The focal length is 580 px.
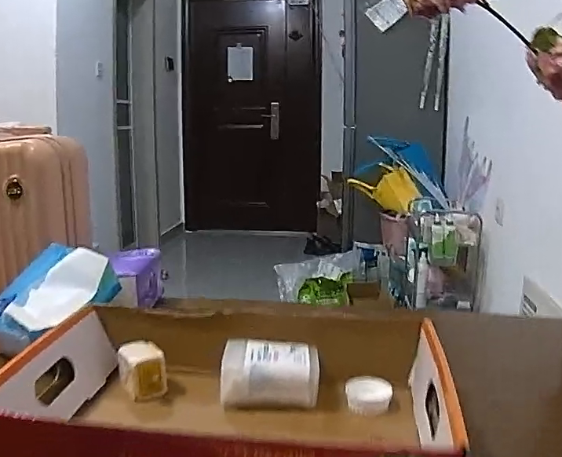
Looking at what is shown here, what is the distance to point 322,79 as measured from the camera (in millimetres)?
4868

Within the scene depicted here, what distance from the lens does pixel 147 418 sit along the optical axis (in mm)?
467

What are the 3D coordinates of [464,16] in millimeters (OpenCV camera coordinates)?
(868, -1057, 2602)

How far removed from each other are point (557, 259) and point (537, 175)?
309 mm

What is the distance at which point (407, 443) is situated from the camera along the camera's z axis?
43.5 centimetres

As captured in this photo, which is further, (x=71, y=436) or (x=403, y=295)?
(x=403, y=295)

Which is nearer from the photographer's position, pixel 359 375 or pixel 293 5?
pixel 359 375

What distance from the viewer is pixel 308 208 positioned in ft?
16.587

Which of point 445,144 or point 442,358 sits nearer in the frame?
point 442,358

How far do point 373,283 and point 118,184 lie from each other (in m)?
1.981

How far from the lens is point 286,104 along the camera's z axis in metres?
4.938

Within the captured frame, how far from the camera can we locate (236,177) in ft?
16.619

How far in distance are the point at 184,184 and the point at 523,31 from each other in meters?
3.777

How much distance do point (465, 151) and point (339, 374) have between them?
2.222 meters

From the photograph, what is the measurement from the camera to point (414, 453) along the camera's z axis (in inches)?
11.99

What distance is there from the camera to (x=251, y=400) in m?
0.478

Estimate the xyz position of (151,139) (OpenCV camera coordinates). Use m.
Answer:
(-0.970, -0.698, 4.345)

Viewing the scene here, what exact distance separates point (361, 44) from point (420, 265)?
1.466 metres

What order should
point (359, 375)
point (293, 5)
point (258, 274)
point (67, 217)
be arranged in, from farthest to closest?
point (293, 5)
point (258, 274)
point (67, 217)
point (359, 375)

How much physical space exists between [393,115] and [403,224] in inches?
31.61

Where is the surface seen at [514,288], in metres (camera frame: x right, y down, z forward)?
(0.735, 0.166, 1.734)

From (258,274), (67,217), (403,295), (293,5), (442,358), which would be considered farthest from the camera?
(293,5)

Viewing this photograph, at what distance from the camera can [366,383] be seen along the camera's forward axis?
0.499 m
